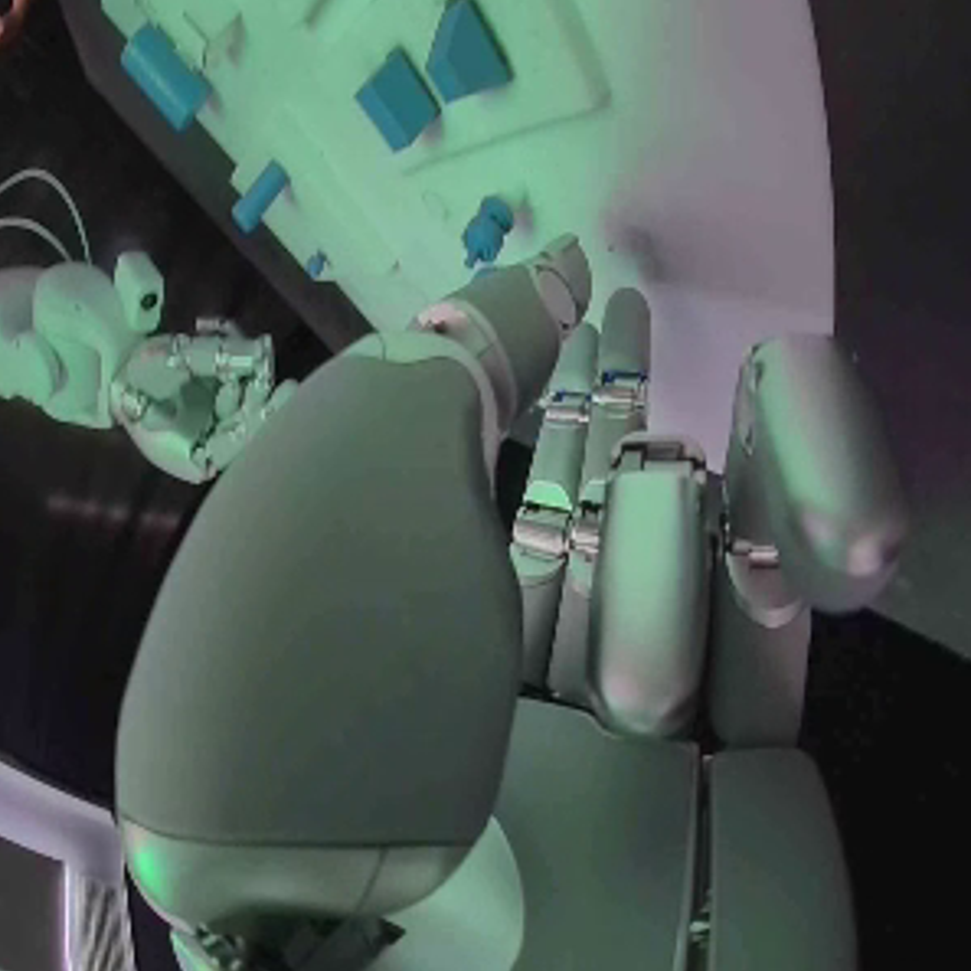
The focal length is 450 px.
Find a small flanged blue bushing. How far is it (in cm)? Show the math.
Position in the image: (397, 99)
Edges: (379, 73), (419, 133)
Size in pixels = √((419 − 379)² + (133 − 73)²) = 72 px
Physical size ≈ 2.0 cm
Distance = focal length × physical size / size in pixels = 450 × 2.0 / 72 = 12.5 cm
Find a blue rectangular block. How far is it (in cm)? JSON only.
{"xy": [152, 60], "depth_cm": 20.0}
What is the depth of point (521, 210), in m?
0.158
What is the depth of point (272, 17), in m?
0.150
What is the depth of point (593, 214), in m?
0.135
